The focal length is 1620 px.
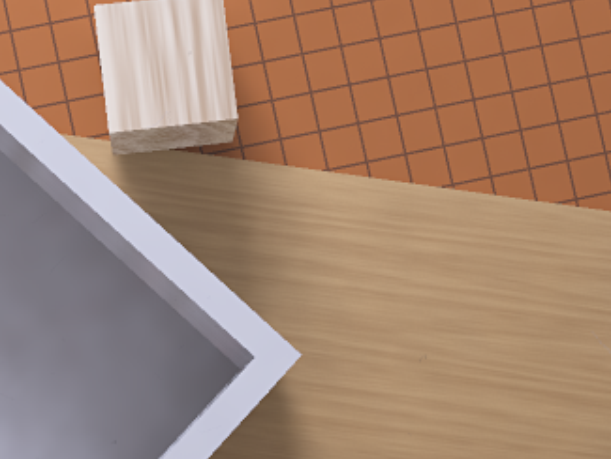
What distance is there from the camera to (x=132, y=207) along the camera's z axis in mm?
401

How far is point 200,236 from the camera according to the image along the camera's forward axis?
0.477m

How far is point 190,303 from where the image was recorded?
41.3cm

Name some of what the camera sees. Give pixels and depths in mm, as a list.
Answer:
- cube [166, 72]: 446 mm

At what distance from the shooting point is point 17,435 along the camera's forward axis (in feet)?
1.515
